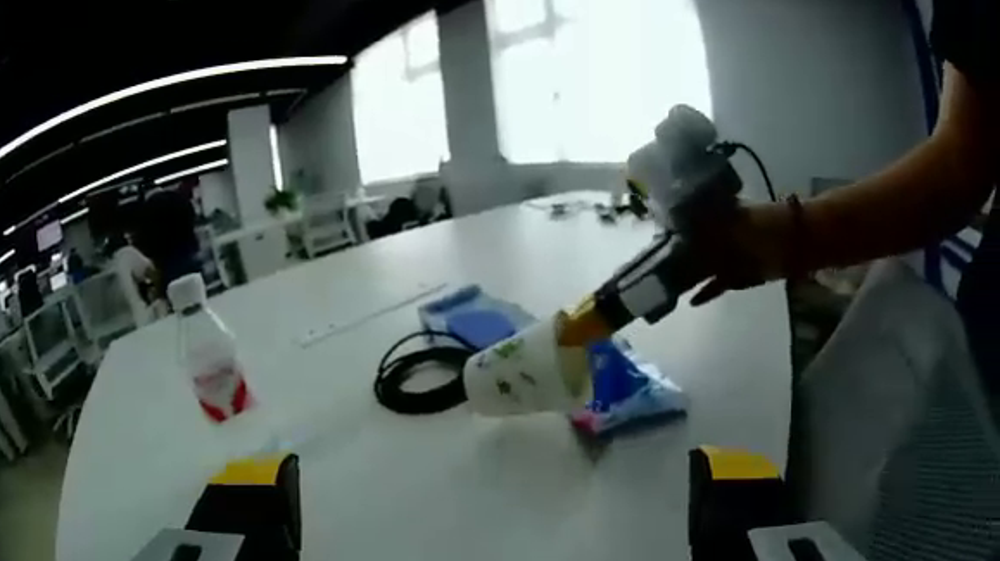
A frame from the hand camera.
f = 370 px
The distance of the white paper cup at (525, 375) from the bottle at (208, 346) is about 9.4 inches.
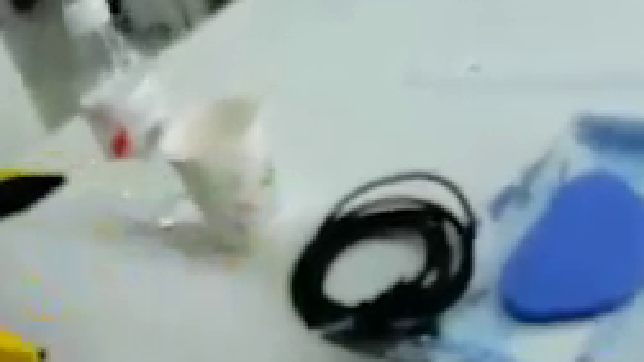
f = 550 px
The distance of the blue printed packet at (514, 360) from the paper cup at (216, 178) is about 7.7 inches.
